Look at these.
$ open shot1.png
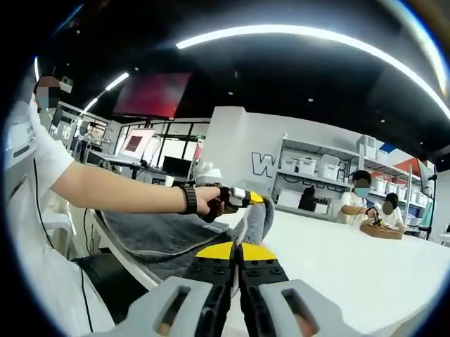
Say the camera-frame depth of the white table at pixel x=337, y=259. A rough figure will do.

The distance from the camera to the white table at pixel x=337, y=259 is 0.3 m.

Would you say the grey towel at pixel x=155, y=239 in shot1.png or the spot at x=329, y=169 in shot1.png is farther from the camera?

Checking the grey towel at pixel x=155, y=239 in shot1.png against the spot at x=329, y=169 in shot1.png, the farther from the camera turns out to be the spot at x=329, y=169 in shot1.png.

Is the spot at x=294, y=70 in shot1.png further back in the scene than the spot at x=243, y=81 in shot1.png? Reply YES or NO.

NO

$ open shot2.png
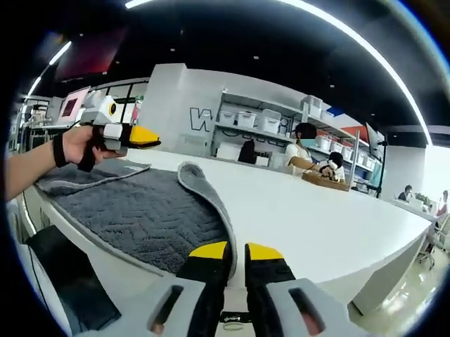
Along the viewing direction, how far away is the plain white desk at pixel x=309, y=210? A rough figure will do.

The depth of the plain white desk at pixel x=309, y=210 is 0.3 m.

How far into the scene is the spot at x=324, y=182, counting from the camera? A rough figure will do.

The depth of the spot at x=324, y=182 is 0.9 m.

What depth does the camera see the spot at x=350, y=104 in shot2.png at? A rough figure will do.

The estimated depth of the spot at x=350, y=104 in shot2.png from the camera is 2.5 m.

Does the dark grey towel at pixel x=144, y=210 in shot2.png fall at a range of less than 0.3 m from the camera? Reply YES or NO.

YES

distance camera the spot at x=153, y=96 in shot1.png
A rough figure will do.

Relative to the camera, the spot at x=153, y=96 in shot1.png sits at a depth of 0.8 m.

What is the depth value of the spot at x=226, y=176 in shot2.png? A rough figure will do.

The spot at x=226, y=176 in shot2.png lies at roughly 0.5 m from the camera.

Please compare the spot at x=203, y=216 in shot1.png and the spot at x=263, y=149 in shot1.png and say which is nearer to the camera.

Of the spot at x=263, y=149 in shot1.png and the spot at x=203, y=216 in shot1.png, the one nearer the lens is the spot at x=203, y=216 in shot1.png.

